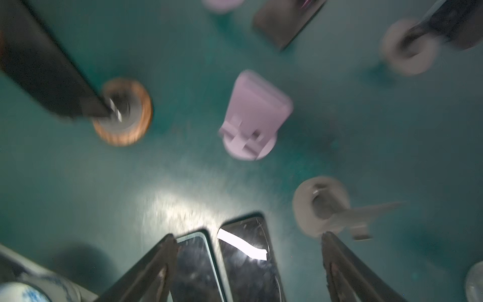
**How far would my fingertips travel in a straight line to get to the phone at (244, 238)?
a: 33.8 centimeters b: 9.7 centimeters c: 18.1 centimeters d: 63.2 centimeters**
c

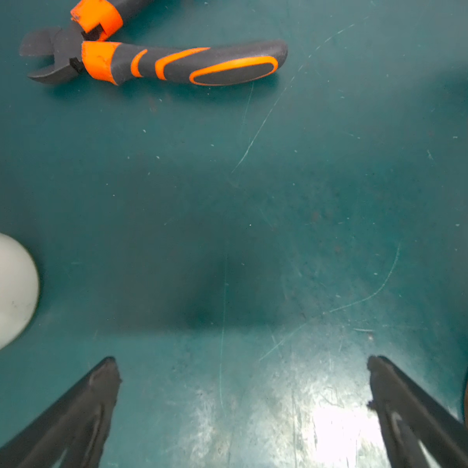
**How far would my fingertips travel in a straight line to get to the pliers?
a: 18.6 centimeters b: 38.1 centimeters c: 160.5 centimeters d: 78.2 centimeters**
a

